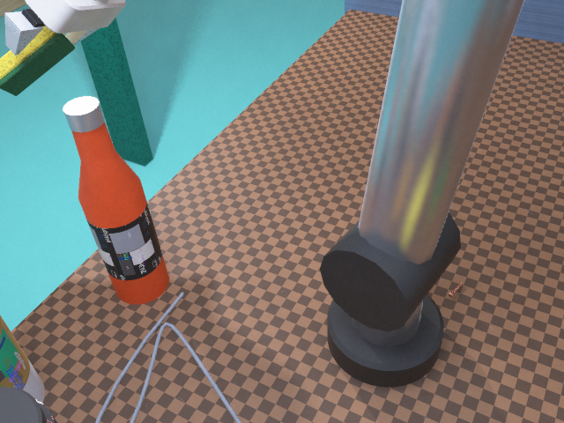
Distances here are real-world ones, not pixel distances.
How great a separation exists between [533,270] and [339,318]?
0.234 metres

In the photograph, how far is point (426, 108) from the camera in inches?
13.22

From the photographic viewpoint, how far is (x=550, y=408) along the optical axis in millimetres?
500

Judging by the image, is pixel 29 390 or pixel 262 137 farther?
pixel 262 137

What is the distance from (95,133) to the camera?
1.600 ft

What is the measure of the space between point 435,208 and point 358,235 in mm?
78

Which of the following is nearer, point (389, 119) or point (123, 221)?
point (389, 119)

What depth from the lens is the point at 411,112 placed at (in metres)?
0.344

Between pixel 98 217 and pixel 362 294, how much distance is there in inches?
10.00

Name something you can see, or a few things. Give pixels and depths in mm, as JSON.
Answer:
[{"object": "sponge", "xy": [33, 61], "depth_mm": 652}, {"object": "bottle", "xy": [115, 208], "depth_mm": 524}]

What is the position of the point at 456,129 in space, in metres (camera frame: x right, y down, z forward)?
(0.106, -0.050, 0.345)

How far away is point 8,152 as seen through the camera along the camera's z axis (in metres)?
1.965

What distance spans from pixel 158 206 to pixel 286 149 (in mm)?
200

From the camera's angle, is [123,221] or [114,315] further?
[114,315]

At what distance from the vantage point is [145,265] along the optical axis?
584 millimetres

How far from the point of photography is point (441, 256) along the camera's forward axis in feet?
1.512

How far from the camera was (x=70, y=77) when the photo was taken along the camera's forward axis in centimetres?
234.4

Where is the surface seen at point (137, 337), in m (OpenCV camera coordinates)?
(-0.149, 0.129, 0.584)
